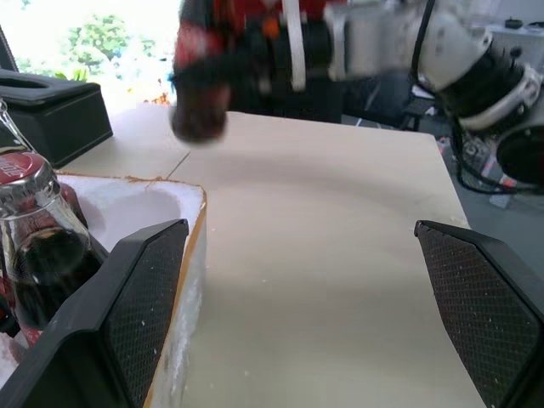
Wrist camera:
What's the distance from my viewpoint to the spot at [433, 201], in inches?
17.5
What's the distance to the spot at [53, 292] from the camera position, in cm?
14.7
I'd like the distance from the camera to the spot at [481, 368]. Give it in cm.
7.1
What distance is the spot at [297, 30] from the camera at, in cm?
24.6
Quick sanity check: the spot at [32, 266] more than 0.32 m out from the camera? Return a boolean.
false
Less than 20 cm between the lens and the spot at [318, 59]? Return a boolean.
false
